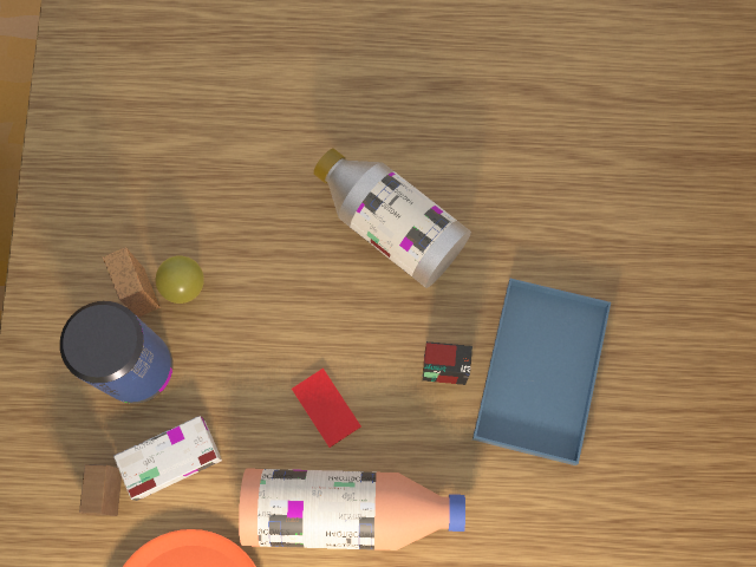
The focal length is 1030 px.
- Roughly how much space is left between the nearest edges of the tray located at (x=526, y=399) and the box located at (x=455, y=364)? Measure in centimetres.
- 1.7 centimeters.
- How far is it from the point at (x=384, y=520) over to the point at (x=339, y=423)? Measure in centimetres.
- 10.9 centimeters.
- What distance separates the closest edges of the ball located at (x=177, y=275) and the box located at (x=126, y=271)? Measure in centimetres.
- 0.6 centimeters.
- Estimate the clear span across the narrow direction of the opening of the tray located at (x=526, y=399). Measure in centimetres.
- 8.8 centimeters.
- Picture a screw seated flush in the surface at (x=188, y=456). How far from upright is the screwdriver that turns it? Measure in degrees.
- 0 deg.
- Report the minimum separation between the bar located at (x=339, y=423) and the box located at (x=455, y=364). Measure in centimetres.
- 6.7 centimeters.
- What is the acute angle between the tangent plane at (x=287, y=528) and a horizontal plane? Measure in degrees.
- 34 deg.
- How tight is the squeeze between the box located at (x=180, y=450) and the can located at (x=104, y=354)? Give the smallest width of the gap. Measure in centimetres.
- 3.5 centimeters.
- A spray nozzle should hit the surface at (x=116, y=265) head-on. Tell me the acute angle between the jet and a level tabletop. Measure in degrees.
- 90 deg.
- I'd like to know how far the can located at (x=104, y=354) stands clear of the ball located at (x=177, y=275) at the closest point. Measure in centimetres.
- 3.1 centimeters.
